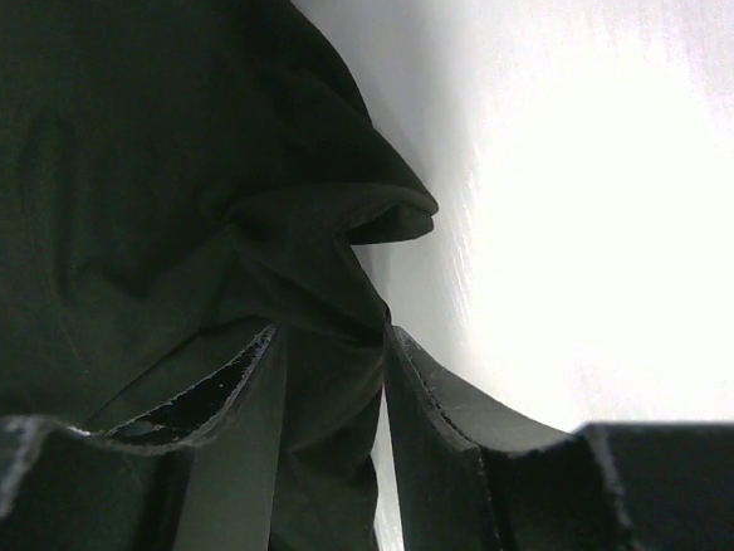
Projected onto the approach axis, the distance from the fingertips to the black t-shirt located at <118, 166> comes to 7.6 centimetres.
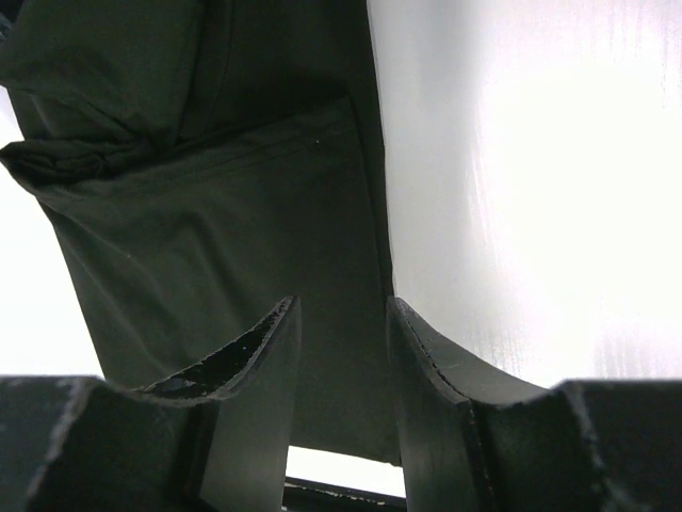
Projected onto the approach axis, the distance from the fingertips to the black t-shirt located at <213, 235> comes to 8.3 centimetres.
